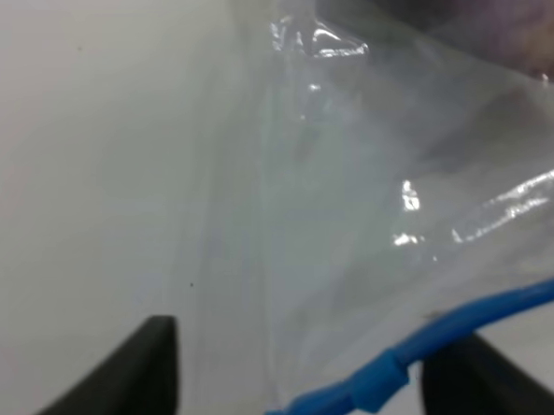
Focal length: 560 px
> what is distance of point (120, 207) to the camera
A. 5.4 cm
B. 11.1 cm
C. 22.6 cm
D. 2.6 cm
C.
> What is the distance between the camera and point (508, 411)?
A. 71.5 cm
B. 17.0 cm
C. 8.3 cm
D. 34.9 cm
C.
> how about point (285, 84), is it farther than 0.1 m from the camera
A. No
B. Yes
B.
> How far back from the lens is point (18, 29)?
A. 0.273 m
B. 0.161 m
A.
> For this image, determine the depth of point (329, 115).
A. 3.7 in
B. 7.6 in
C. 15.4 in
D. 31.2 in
B.
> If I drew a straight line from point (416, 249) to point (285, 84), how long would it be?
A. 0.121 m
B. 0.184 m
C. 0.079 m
C.
